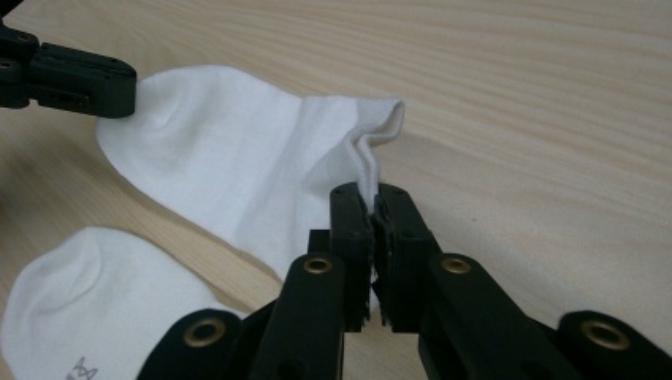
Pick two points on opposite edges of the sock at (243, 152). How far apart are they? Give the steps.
Physical size ≈ 8.7 cm
Edge pixels: (227, 242), (257, 80)
Size in the image = √((257 - 227)² + (242 - 80)²) = 165 px
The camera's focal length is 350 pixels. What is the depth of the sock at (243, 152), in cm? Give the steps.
Depth = focal length · physical size / size in the image = 350 · 8.7 / 165 = 18.5 cm
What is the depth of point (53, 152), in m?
0.23
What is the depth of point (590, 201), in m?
0.14
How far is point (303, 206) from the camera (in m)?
0.14
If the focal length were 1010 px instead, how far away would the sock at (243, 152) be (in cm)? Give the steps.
Depth = focal length · physical size / size in the image = 1010 · 8.7 / 165 = 53.3 cm
